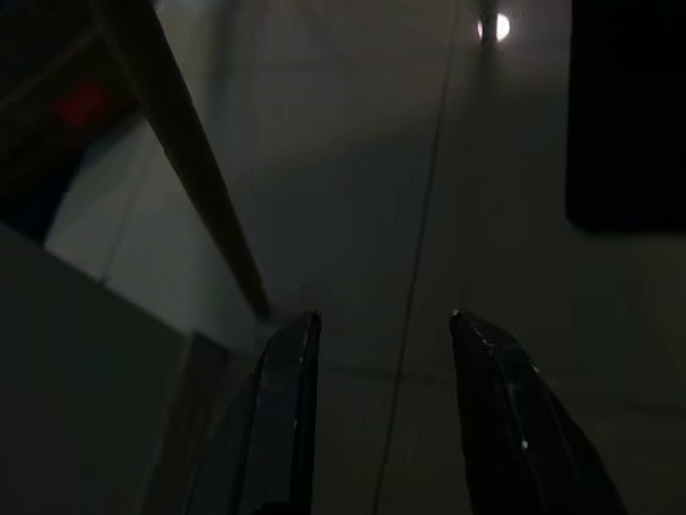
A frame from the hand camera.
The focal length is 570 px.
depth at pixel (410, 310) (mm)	787
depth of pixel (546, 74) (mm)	863
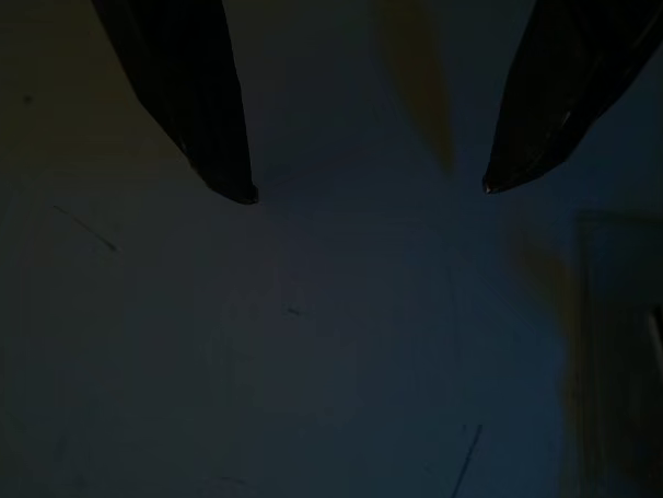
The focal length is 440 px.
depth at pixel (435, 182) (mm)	112
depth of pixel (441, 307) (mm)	110
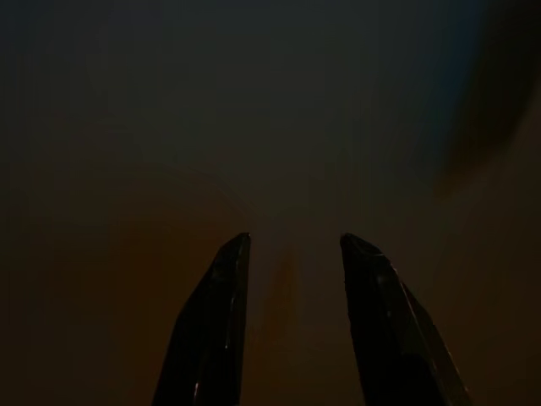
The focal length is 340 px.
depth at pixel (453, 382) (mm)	60
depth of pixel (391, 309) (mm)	71
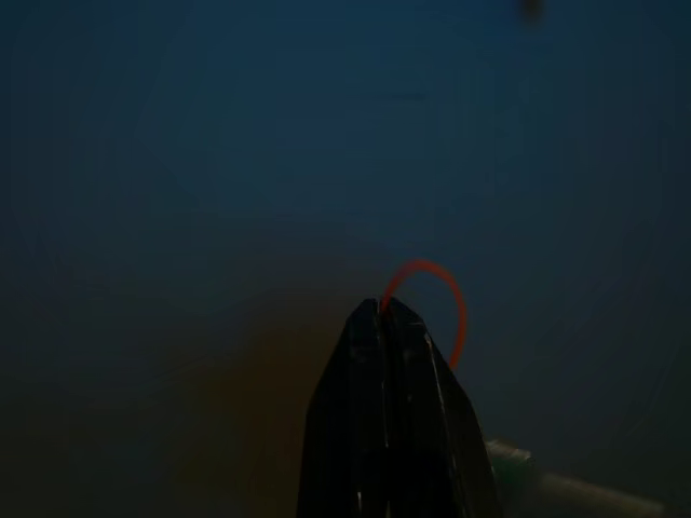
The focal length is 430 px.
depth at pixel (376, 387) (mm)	77
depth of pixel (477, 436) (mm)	72
